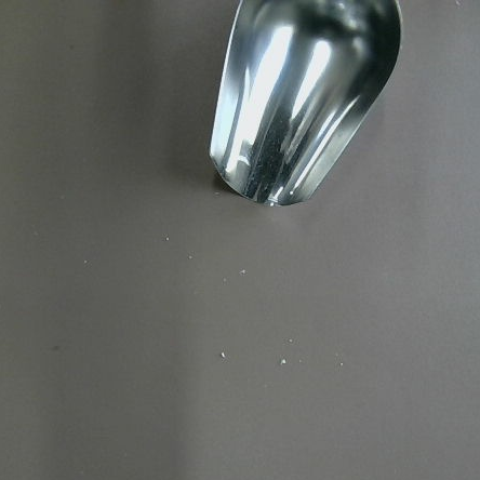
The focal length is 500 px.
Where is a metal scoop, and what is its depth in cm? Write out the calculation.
Location: (310, 64)
Edge pixels: (222, 83), (368, 108)
Apparent span = sqrt((368 - 222)**2 + (108 - 83)**2) = 148 px
Physical span ~ 9.2 cm
Distance = focal length * physical span / apparent span = 500 * 9.2 / 148 = 31.1 cm
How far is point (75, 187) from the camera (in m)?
0.324
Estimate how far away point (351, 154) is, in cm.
33.2
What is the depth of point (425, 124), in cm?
33.4
